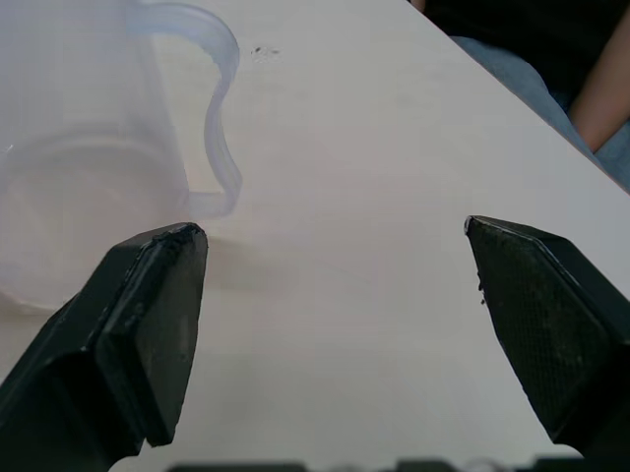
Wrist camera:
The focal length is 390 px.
> Seen from the camera, which is farther off, pixel <498, 90> or pixel <20, 304>?
1. pixel <498, 90>
2. pixel <20, 304>
1.
> How far does pixel <581, 275> lie from the point of view of this shot?
1. 14 cm
2. 6 cm
3. 31 cm
4. 3 cm
2.
> Compute the depth of pixel <502, 256> in camera coordinates.
1. 4 cm
2. 8 cm
3. 16 cm
4. 32 cm
2.
> How far back from the lens is pixel <156, 442>?
1. 3 cm
2. 7 cm
3. 2 cm
4. 1 cm
2.
> Along the viewing direction, how far away is pixel <173, 412>?
1. 4 cm
2. 7 cm
3. 2 cm
4. 14 cm
2.
> Need depth of pixel <184, 235> from the camera.
1. 68 cm
2. 8 cm
3. 17 cm
4. 34 cm
2.
> Let me check the distance from pixel <156, 442> to pixel <20, 304>.
1. 5 cm
2. 2 cm
3. 11 cm
4. 1 cm
3.
